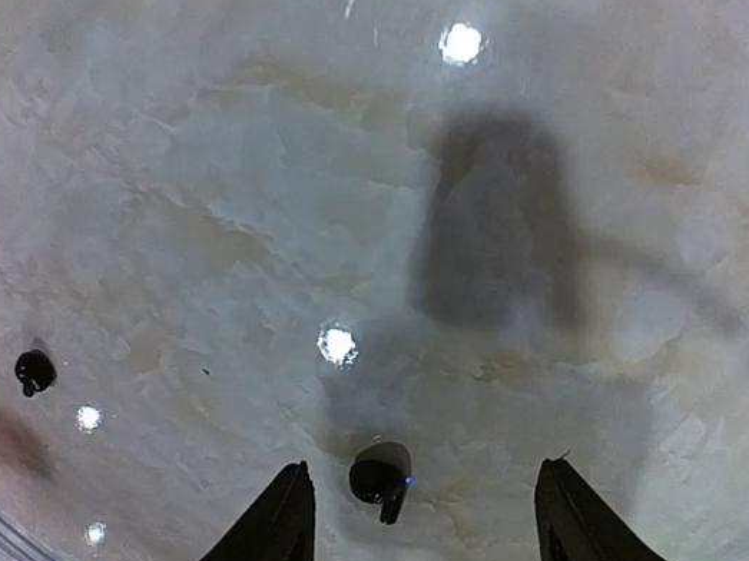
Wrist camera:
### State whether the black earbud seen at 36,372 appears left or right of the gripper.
left

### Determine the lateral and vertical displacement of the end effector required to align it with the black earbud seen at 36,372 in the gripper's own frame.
16.5 cm left and 3.4 cm down

